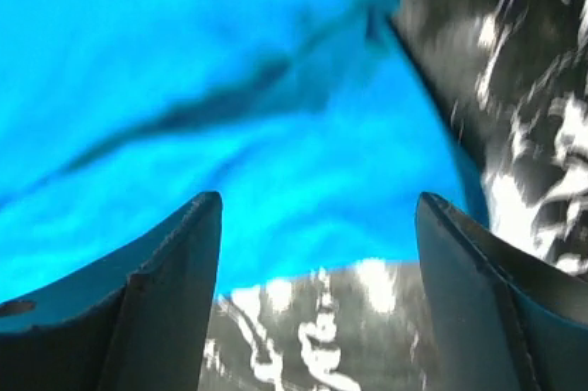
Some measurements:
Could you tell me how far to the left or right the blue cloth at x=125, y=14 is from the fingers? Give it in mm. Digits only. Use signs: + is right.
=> -63
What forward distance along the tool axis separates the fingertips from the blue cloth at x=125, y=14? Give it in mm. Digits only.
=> 65
